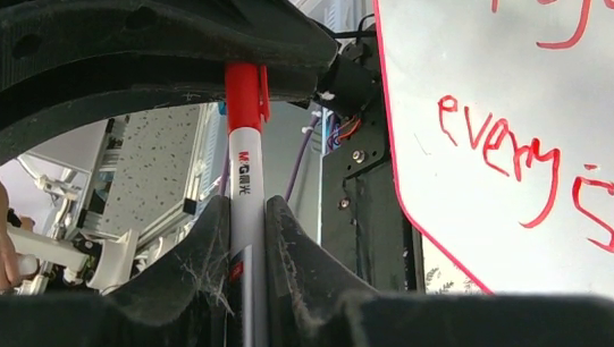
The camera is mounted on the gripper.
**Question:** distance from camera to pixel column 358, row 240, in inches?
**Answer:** 20.6 in

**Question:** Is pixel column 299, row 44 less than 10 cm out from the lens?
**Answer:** nope

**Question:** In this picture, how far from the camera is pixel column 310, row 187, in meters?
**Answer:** 0.630 m

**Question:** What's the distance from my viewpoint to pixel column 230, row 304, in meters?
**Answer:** 0.112 m

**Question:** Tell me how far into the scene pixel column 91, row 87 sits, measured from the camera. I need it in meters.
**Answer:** 0.147 m

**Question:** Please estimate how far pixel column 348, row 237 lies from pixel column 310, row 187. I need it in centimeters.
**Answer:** 11.5 cm

